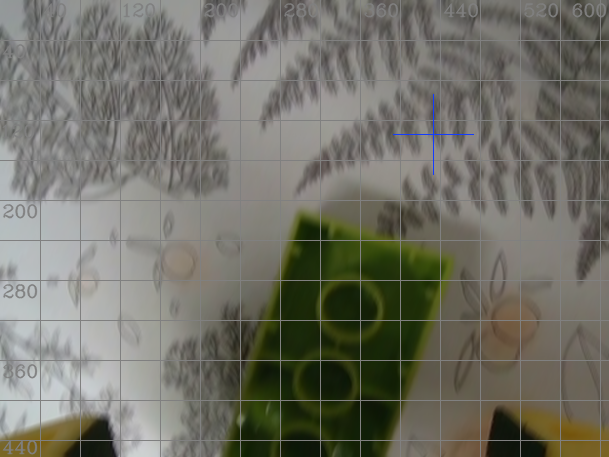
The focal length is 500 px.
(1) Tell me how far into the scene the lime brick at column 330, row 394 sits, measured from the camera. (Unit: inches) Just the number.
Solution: 4.0
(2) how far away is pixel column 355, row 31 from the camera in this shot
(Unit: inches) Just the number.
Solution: 4.6
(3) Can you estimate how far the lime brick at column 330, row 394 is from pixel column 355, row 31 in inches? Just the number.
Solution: 3.2
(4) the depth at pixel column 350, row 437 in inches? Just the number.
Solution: 4.0
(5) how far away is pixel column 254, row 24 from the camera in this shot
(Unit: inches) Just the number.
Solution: 4.7
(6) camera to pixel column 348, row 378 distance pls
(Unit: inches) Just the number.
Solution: 4.0
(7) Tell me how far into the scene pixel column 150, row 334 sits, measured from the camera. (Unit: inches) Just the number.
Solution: 4.9
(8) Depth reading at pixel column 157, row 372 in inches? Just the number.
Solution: 4.9
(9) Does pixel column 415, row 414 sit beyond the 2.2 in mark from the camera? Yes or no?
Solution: yes
